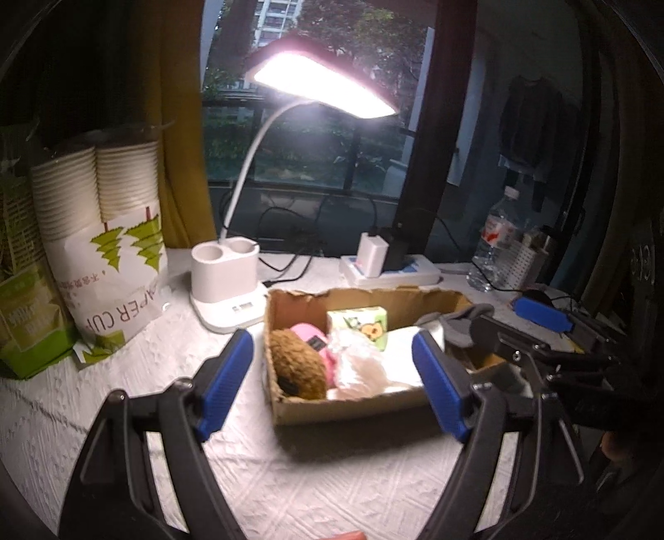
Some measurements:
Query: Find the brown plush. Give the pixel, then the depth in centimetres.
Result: (297, 368), 17.1 cm
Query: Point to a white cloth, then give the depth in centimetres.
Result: (399, 357), 24.0 cm
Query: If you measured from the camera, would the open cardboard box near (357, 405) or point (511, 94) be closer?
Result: The open cardboard box near (357, 405).
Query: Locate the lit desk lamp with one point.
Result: (226, 287)
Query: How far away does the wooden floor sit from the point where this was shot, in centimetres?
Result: I don't see any wooden floor in this image.
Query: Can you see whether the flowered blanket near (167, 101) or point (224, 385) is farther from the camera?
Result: The camera can't see the flowered blanket from here.
